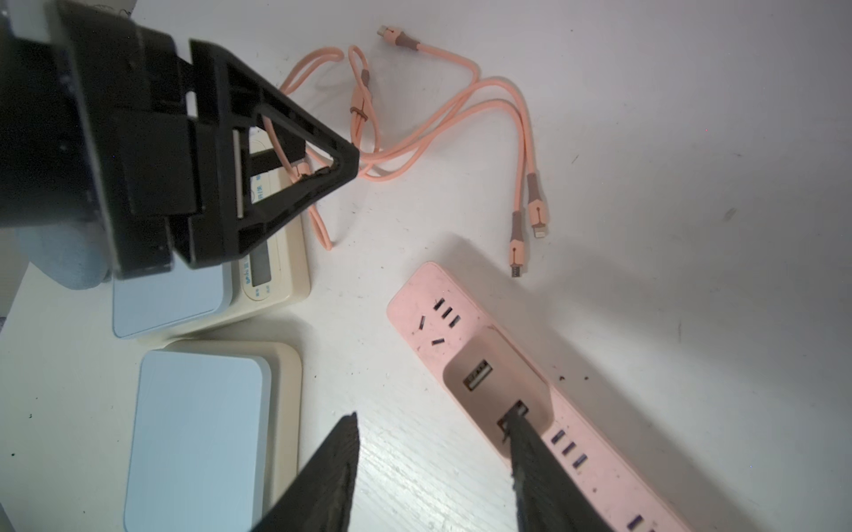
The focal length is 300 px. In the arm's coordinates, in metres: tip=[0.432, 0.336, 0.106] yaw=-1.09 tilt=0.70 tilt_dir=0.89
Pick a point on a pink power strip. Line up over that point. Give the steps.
Pink power strip: pixel (480, 366)
Going straight down, the gripper lands at: (469, 389)
Gap right in the image ≈ 0.006 m
Gap up in the image ≈ 0.011 m
Image right, in the arm's axes = (cos(yaw), sin(yaw)) = (cos(-1.09), sin(-1.09)) = (0.462, -0.887)
Image up, in the arm's axes = (-sin(yaw), cos(yaw)) = (0.887, 0.462)
Move = gap right × image right + gap up × image up = 0.006 × (0.462, -0.887) + 0.011 × (0.887, 0.462) = (0.013, 0.000) m
New position = tip + move = (0.432, 0.336) + (0.013, 0.000) = (0.445, 0.336) m
Length of the move = √(0.013² + 0.000²) = 0.013 m
Lined up before moving (within 0.02 m)? 0.013 < 0.02, so yes
